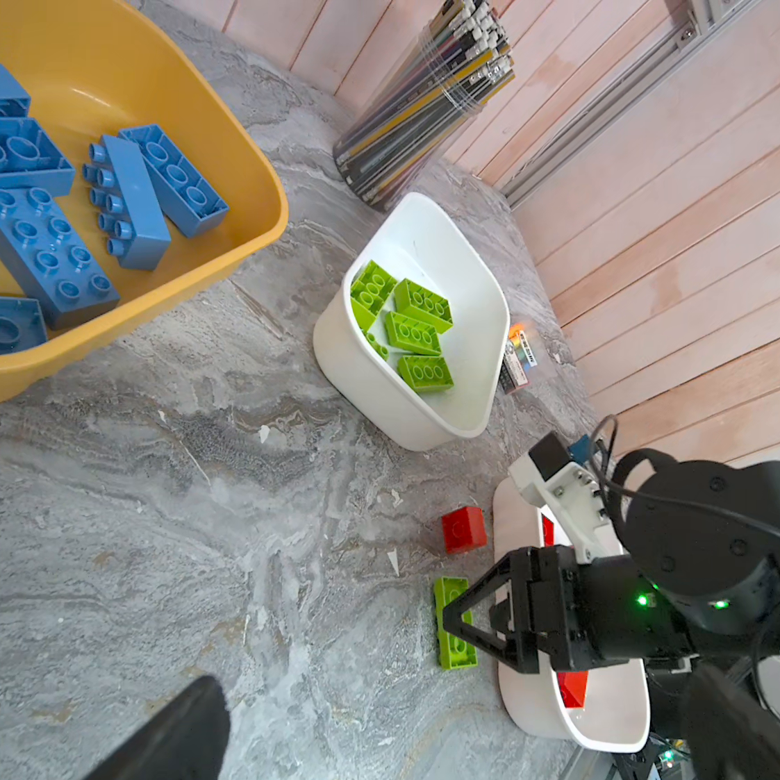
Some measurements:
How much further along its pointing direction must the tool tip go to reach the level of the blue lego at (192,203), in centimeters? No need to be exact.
Around 29 cm to go.

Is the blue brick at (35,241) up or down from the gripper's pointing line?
For pointing at the blue brick at (35,241), the required vertical shift in the gripper's own frame is up.

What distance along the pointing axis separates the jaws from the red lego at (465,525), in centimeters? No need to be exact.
Something like 26 cm.

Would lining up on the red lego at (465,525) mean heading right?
yes

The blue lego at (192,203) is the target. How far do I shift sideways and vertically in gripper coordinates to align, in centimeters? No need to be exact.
The alignment correction needed for the blue lego at (192,203) in the gripper's own frame is 17 cm left and 7 cm up.

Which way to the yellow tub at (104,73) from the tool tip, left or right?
Confirmed: left.

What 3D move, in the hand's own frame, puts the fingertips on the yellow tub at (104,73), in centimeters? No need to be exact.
It's 22 cm left, 15 cm up and 31 cm forward.

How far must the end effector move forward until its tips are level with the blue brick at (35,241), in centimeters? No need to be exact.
About 19 cm, forward only.

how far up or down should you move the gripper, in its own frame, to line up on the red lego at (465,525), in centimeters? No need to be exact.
The gripper's vertical error to the red lego at (465,525), expressed in its own frame, is 16 cm down.

